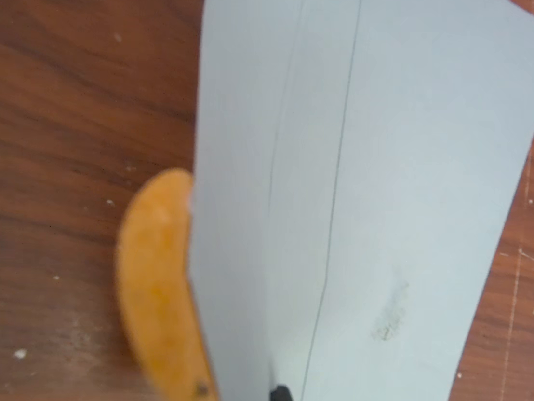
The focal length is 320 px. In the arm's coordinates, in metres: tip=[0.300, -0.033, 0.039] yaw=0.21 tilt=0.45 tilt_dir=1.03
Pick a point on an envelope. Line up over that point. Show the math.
Envelope: at (376, 75)
Spot straight below the gripper: (246, 356)
Offset right in the picture ≈ 0.047 m
Offset up in the picture ≈ 0.089 m
Picture right, in the arm's axes = (cos(yaw), sin(yaw)) = (cos(0.21), sin(0.21)) = (0.978, 0.208)
Picture up, in the arm's axes = (-sin(yaw), cos(yaw)) = (-0.208, 0.978)
Move = offset right * picture right + offset up * picture up = 0.047 * (0.978, 0.208) + 0.089 * (-0.208, 0.978) = (0.027, 0.097) m
Target = tip + move = (0.300, -0.033) + (0.027, 0.097) = (0.327, 0.064) m
Length of the move = sqrt(0.027^2 + 0.097^2) = 0.101 m
Already lined up (within 0.02 m)? 0.101 >= 0.02, so no
